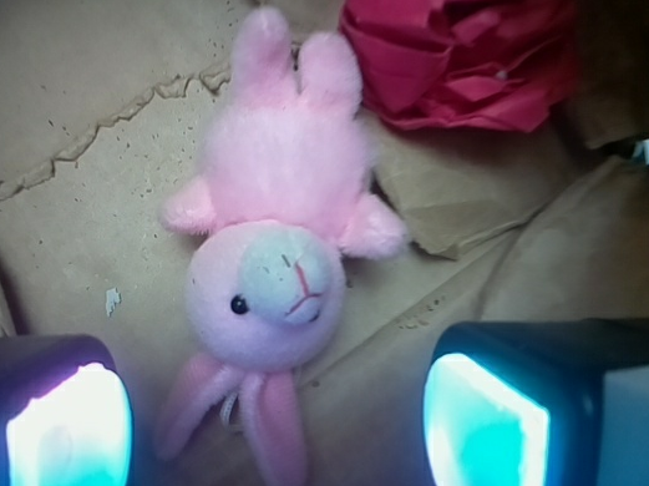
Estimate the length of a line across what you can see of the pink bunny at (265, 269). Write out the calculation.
Physical size ≈ 8.7 cm
Endpoints: (208, 409), (353, 56)
Apparent size = √((353 - 208)² + (409 - 56)²) = 382 px
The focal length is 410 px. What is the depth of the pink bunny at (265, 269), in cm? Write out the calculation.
Distance = focal length · physical size / apparent size = 410 · 8.7 / 382 = 9.3 cm
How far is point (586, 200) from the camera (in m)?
0.10
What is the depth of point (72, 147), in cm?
11.2
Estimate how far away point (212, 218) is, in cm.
9.4
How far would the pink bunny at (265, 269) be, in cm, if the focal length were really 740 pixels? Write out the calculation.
Distance = focal length · physical size / apparent size = 740 · 8.7 / 382 = 16.9 cm
